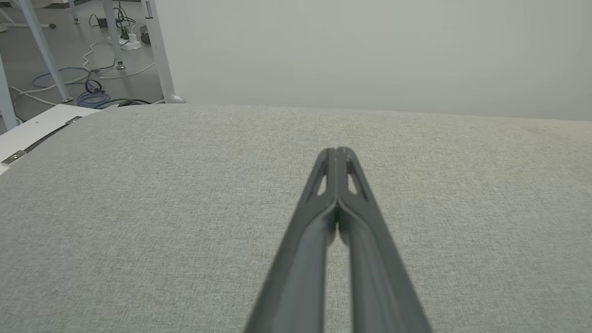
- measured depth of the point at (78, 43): 179.3 cm
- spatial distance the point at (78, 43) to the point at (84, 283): 210.9 cm
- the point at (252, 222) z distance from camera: 27.4 cm
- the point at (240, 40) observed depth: 63.3 cm
